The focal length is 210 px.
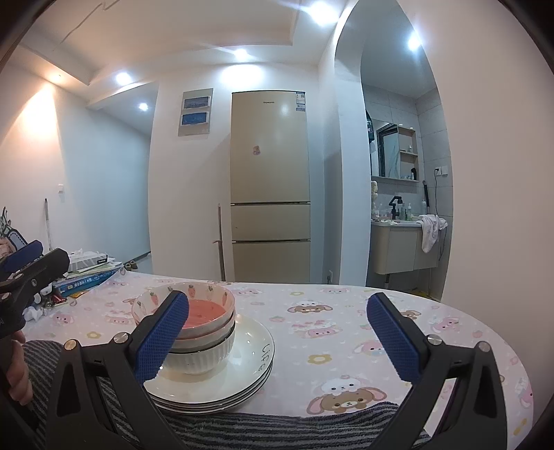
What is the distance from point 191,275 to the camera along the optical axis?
1890mm

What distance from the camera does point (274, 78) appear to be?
1734 millimetres

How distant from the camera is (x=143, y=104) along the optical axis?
2118 millimetres

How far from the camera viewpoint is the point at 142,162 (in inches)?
130.24

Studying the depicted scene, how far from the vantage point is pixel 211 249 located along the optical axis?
1872mm

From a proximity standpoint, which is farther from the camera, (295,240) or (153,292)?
(295,240)

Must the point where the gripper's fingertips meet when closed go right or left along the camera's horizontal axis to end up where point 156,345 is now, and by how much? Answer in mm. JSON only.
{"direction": "left", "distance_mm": 50}

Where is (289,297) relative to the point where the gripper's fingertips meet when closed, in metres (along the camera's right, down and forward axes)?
(0.033, 0.129, 0.386)

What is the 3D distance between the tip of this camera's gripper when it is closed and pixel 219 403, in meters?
0.141

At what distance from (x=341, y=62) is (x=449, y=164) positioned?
1.413 metres

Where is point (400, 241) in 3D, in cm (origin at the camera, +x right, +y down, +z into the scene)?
(101.1, 8.5, 151.8)

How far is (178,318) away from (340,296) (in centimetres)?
48.6

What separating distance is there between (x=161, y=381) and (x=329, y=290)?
0.468 m

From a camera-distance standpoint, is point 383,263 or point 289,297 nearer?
point 289,297

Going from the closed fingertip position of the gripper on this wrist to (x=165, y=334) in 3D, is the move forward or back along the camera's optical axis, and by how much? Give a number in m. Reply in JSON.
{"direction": "back", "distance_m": 0.052}

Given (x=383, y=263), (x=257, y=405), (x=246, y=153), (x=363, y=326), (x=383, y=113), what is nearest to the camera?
(x=257, y=405)

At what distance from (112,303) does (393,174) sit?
2.337 meters

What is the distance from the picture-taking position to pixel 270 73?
1.722 m

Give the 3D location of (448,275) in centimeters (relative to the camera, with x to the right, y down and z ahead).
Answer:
(54.4, 13.9, 49.5)

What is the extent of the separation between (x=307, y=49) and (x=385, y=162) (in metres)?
1.386

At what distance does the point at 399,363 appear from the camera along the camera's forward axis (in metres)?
0.064

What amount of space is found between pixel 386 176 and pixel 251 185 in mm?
1415

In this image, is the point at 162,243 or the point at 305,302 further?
the point at 162,243

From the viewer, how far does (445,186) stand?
160.4 cm

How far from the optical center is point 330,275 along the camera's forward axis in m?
1.736

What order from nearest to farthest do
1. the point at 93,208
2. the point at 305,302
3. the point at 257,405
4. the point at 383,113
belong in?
the point at 257,405 < the point at 305,302 < the point at 383,113 < the point at 93,208

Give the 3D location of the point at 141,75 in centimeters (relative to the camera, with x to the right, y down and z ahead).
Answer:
(-150.9, -175.2, 153.7)
